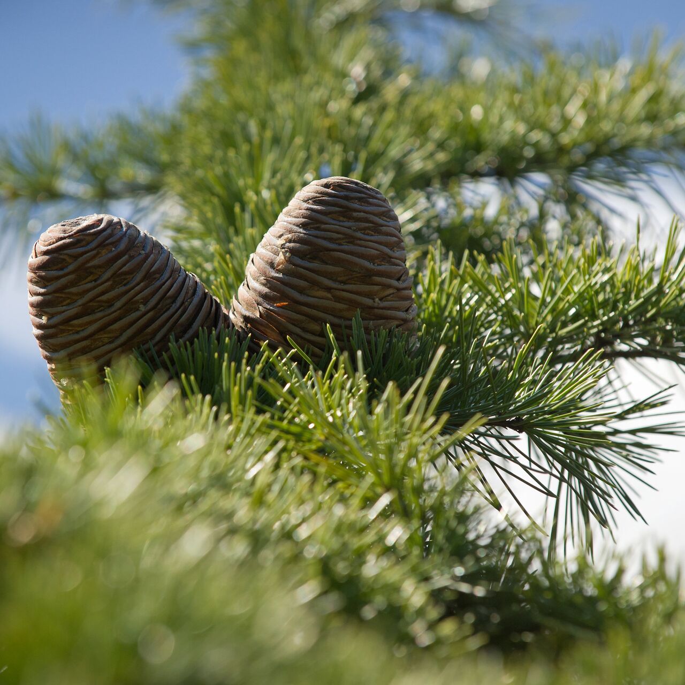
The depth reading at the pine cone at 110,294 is 29.7 cm.
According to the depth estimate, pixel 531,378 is 30.3 cm from the camera.
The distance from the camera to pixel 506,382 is 30.3 cm.
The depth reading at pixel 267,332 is 31.1 cm.
